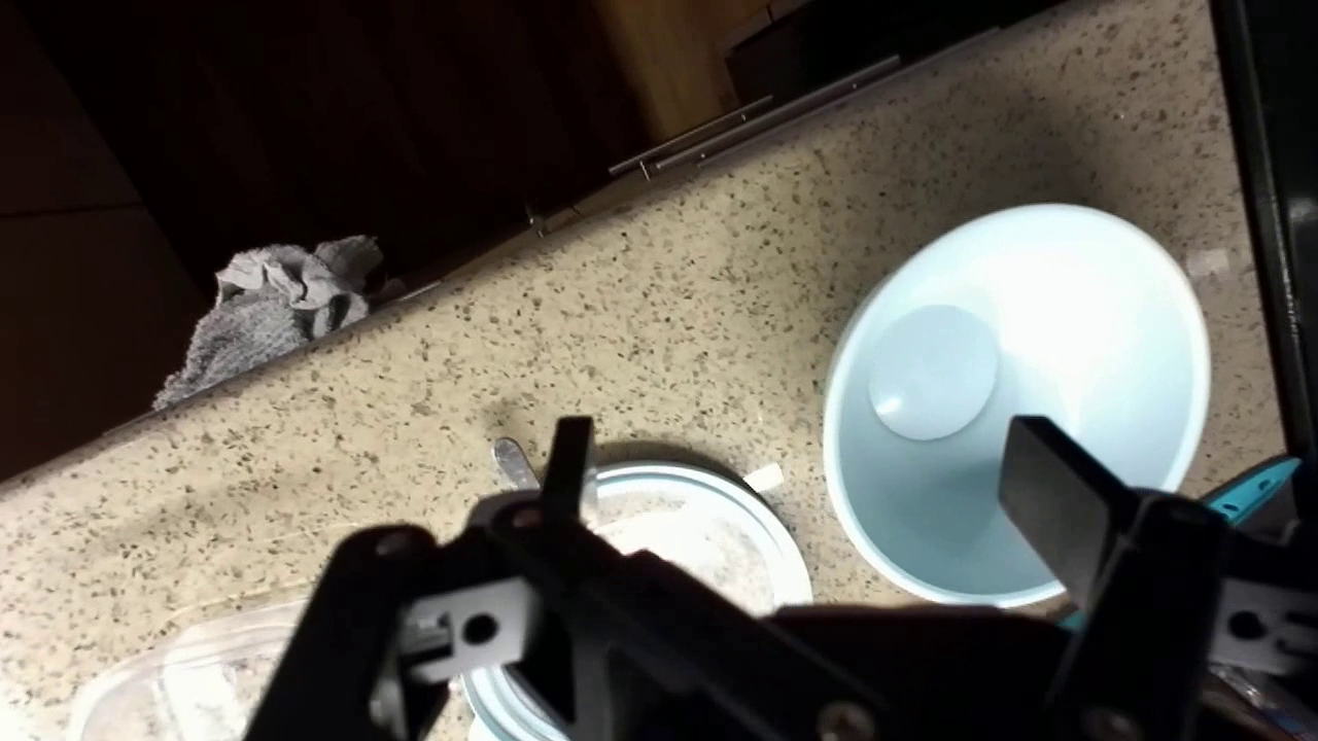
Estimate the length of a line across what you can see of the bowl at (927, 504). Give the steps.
True size ≈ 18.3 cm
Opposite edges: (853, 543), (1171, 258)
Apparent size = √((1171 − 853)² + (543 − 258)²) = 427 px
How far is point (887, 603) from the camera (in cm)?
44.2
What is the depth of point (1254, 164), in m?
0.403
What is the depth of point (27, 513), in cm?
34.0
